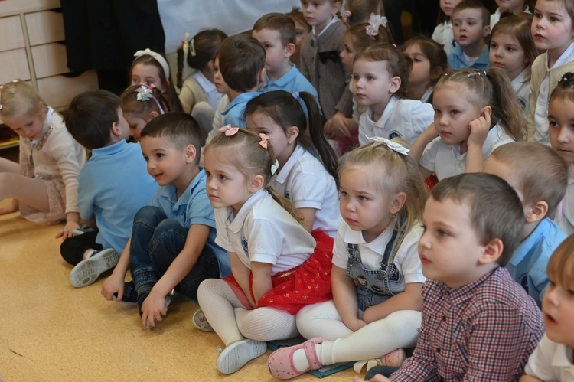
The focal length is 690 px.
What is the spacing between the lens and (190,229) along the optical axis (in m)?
2.17

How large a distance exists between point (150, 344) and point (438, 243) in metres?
1.06

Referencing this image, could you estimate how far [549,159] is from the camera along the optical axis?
5.48ft

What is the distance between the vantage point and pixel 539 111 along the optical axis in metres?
2.43

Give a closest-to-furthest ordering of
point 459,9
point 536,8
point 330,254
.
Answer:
1. point 330,254
2. point 536,8
3. point 459,9

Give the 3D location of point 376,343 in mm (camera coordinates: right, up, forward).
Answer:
(225, -384, 1737)

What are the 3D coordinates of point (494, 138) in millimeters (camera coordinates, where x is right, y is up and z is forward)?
(642, 161, 2127)

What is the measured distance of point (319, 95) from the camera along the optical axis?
3381mm

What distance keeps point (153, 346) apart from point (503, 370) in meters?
1.09

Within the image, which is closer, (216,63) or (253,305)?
(253,305)

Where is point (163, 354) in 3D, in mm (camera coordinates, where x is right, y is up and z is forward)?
(-357, -471, 1987)

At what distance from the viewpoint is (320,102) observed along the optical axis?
132 inches

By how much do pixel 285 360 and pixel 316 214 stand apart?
0.58 m

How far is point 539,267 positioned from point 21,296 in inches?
68.0

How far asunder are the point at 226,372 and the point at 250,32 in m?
2.52

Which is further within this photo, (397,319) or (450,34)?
(450,34)

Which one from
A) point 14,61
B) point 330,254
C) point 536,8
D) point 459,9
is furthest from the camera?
point 14,61

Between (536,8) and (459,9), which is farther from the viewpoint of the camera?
(459,9)

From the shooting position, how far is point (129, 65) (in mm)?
3883

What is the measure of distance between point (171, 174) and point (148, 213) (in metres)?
0.15

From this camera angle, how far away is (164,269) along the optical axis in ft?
7.39

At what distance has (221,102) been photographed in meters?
3.06

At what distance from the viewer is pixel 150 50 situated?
3.78m
